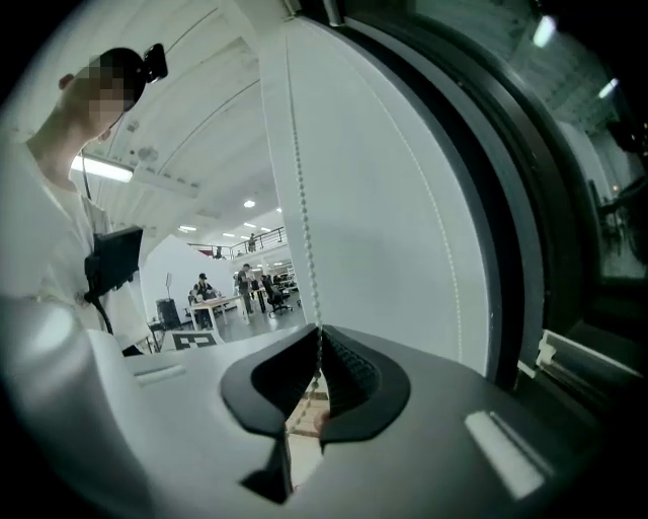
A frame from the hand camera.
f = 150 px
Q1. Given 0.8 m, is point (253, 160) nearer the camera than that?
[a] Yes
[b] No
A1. [b]

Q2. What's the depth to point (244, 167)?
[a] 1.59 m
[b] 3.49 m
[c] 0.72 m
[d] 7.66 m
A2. [a]

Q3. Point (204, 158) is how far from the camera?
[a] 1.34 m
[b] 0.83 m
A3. [a]

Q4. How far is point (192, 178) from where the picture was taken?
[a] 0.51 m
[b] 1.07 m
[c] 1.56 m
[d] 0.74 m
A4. [c]

